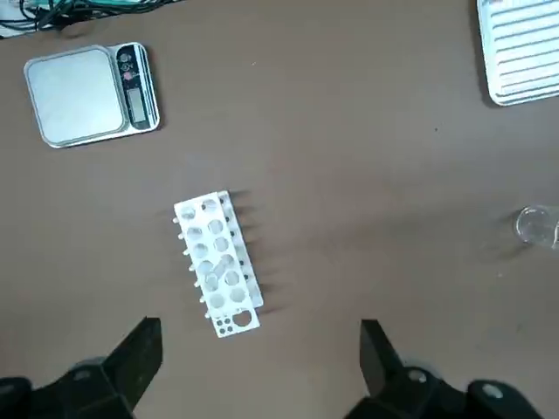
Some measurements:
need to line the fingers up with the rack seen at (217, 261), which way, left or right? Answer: Left.
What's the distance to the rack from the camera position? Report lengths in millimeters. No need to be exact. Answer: Roughly 525 millimetres.
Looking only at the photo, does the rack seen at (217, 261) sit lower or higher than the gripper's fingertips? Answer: Higher.
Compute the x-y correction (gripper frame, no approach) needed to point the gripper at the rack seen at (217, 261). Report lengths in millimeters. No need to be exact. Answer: Left by 97 millimetres; down by 69 millimetres.
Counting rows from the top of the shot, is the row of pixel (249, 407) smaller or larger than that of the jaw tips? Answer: Larger.
